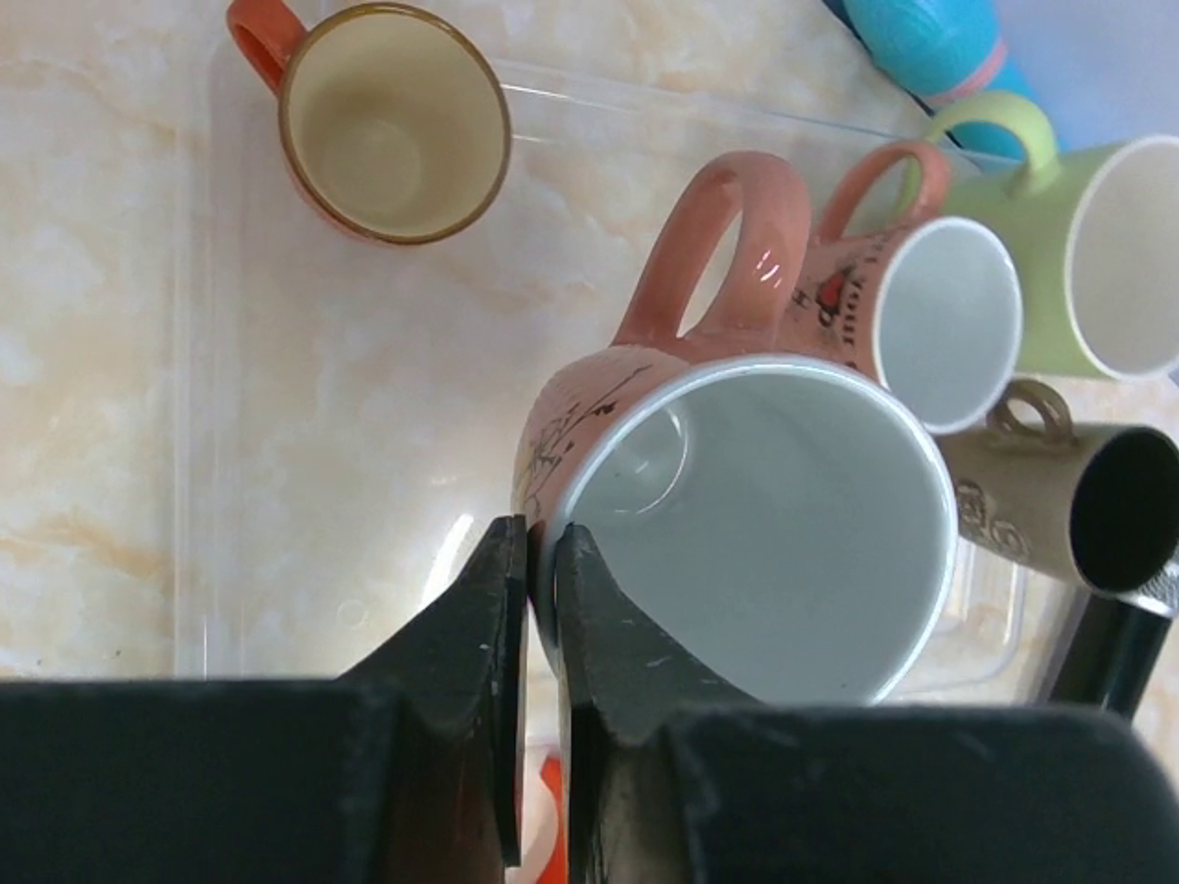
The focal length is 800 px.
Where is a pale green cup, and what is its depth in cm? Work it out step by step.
Position in the image: (1109, 216)
Edges: (1069, 374), (1084, 149)
Apparent span = sqrt((1084 - 1069)^2 + (374 - 149)^2) = 225 px
Physical span ≈ 7.5 cm
Distance from the camera = focal length * physical span / apparent span = 800 * 7.5 / 225 = 26.7 cm
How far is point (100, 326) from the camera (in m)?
0.246
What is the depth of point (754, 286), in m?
0.152
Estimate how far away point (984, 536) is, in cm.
33.5
